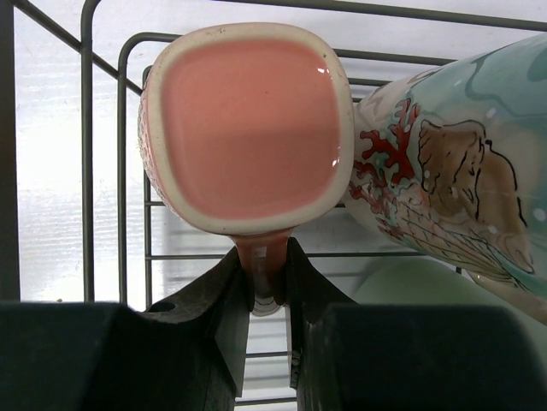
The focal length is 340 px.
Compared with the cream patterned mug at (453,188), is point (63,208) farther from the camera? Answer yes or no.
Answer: Yes.
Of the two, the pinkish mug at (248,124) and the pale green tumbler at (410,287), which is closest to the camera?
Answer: The pinkish mug.
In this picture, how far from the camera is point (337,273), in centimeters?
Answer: 22.4 centimeters.
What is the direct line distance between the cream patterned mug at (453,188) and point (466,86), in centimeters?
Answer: 3.1 centimeters.
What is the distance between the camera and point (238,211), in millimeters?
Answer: 86 millimeters.
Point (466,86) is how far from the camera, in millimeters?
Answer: 100 millimeters.
